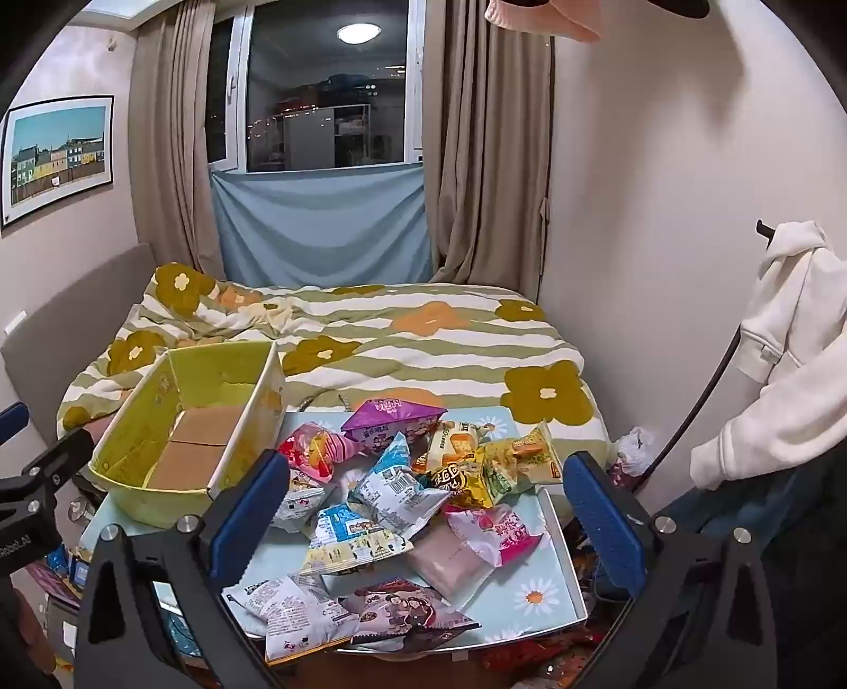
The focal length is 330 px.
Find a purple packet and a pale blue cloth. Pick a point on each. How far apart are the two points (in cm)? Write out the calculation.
Purple packet: pixel (375, 424), depth ≈ 42.3 cm
Pale blue cloth: pixel (348, 226), depth ≈ 158.6 cm
Gap in the image plane ≈ 86.2 cm
Depth gap = 158.6 - 42.3 = 116.3 cm
Total distance = √(gap in the image plane² + depth gap²) = √(86.2² + 116.3²) = 144.8 cm
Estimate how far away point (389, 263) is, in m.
1.73
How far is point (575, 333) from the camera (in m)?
1.27
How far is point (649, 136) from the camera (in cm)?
63.1
